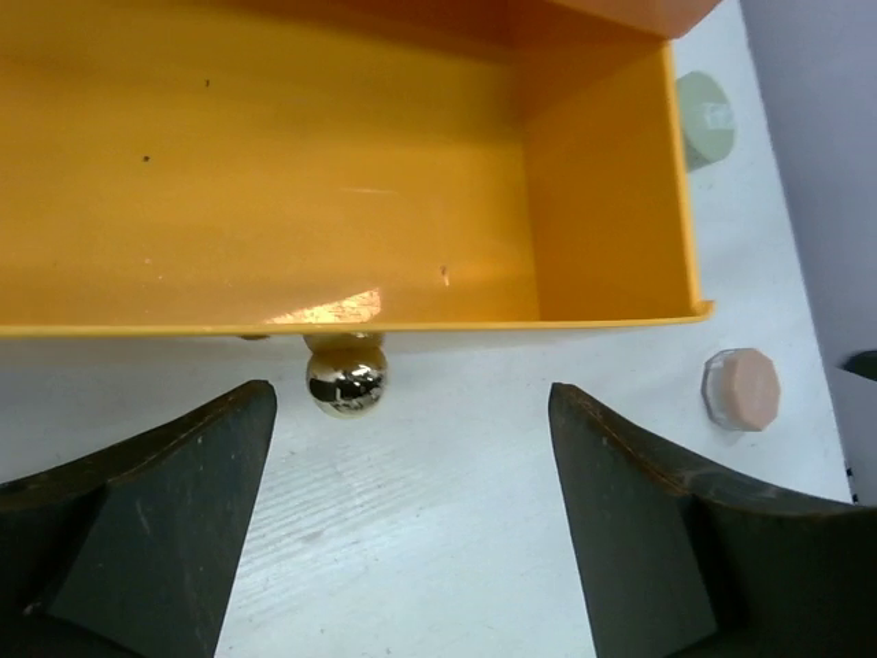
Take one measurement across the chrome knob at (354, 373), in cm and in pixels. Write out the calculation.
Actual span ≈ 2.1 cm
Opposite edges: (306, 376), (386, 372)
Span in pixels = √((386 − 306)² + (376 − 372)²) = 80 px
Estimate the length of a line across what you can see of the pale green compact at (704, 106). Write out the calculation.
Actual span ≈ 7.7 cm
Opposite edges: (699, 71), (714, 162)
Span in pixels = √((714 − 699)² + (162 − 71)²) = 92 px
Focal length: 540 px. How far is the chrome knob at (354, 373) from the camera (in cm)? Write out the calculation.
Distance = focal length × actual span ÷ span in pixels = 540 × 2.1 ÷ 80 = 14.2 cm
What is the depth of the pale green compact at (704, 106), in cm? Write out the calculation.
Distance = focal length × actual span ÷ span in pixels = 540 × 7.7 ÷ 92 = 45.2 cm
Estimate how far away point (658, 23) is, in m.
0.166
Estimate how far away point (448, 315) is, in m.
0.211
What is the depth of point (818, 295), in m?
0.592
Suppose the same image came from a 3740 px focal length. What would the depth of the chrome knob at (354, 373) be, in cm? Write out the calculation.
Distance = focal length × actual span ÷ span in pixels = 3740 × 2.1 ÷ 80 = 98.2 cm
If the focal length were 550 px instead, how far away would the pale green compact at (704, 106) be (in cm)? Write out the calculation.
Distance = focal length × actual span ÷ span in pixels = 550 × 7.7 ÷ 92 = 46.0 cm
